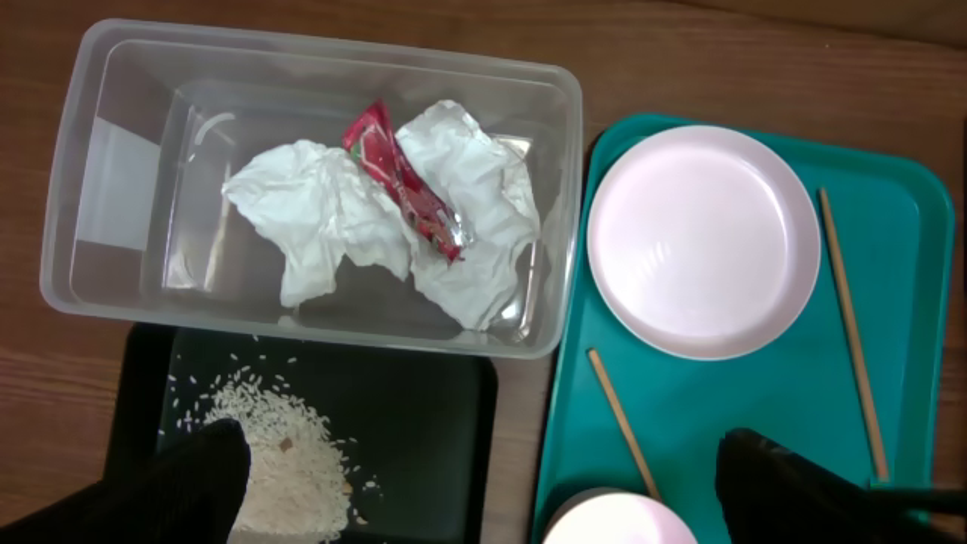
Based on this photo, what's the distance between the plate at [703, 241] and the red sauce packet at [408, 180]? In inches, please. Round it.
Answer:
10
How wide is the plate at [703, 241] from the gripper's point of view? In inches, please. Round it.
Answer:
7
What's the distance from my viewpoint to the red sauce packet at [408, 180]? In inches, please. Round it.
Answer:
14
